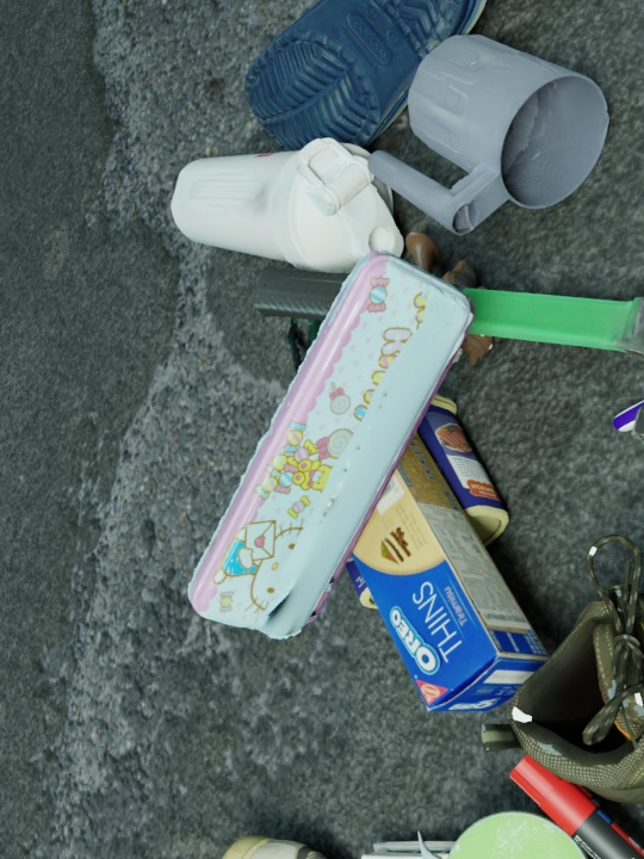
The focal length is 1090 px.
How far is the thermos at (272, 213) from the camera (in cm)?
83.7
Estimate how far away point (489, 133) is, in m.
0.65
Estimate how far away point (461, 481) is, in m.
0.68
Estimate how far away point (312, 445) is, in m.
0.55
